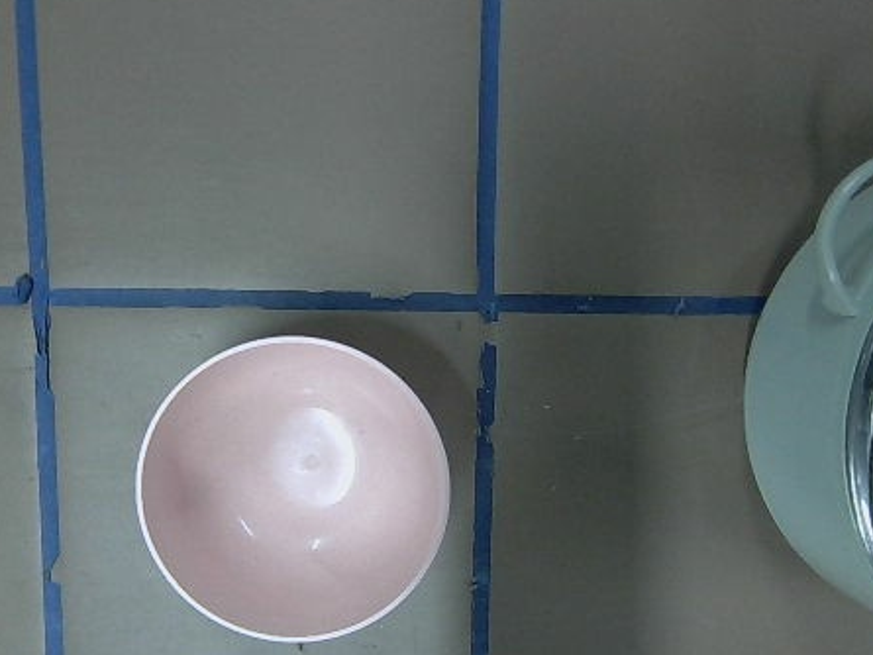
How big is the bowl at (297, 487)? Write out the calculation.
True span ~ 14.9 cm
Edge pixels: (136, 489), (448, 489)
Span in pixels = 448 - 136 = 312 px
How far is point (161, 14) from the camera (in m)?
0.463
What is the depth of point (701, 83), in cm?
47.5
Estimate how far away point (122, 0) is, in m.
0.461
